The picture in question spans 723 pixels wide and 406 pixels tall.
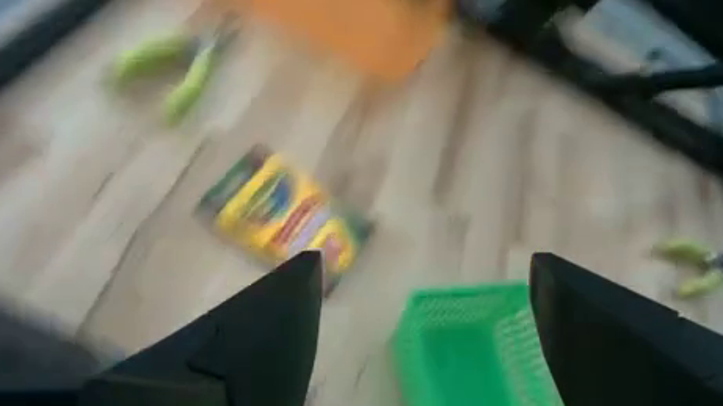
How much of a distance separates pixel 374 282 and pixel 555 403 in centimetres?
15.8

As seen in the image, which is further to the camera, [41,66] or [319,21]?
[319,21]

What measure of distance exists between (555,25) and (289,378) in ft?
2.061

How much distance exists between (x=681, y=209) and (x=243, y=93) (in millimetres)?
512

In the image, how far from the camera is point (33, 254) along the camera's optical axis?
30.8 cm

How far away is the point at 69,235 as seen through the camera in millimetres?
321

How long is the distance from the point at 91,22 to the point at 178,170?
14.6cm

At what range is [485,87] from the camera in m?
0.554

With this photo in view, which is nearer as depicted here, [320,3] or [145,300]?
[145,300]

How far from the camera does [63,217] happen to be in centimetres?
32.5

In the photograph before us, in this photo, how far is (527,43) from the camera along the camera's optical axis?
606 mm

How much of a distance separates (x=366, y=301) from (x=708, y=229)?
18.13 inches

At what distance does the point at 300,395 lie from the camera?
9.1 cm

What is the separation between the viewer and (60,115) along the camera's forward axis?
1.168ft

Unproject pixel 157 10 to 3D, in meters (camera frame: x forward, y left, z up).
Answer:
(0.431, 0.173, 0.164)

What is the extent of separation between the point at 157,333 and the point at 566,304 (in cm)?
28.1

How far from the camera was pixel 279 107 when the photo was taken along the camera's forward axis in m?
0.431

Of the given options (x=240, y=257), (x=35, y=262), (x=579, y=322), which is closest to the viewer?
(x=579, y=322)

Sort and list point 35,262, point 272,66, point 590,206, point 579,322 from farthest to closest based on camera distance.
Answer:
point 590,206 → point 272,66 → point 35,262 → point 579,322

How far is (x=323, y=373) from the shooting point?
0.337 m

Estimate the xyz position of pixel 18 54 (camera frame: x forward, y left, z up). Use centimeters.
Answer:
(35.6, 23.9, 10.4)

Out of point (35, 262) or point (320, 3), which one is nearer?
point (35, 262)

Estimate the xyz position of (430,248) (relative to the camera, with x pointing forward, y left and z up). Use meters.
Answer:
(0.420, -0.057, -0.037)
